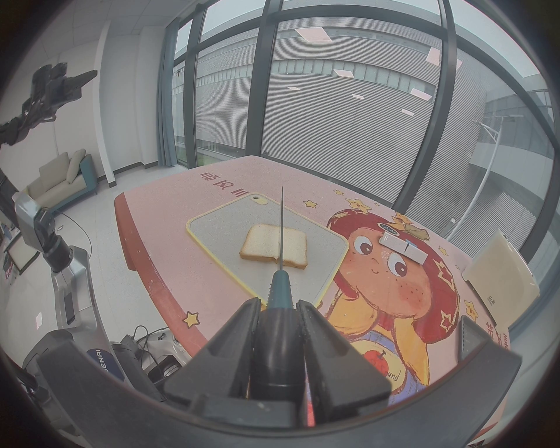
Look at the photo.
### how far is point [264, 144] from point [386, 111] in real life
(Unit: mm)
1165 millimetres

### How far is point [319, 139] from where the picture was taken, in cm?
117 centimetres

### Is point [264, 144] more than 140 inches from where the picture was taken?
no

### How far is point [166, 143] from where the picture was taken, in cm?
219 centimetres

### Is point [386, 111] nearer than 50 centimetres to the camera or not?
no

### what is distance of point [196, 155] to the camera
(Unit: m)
2.23 metres

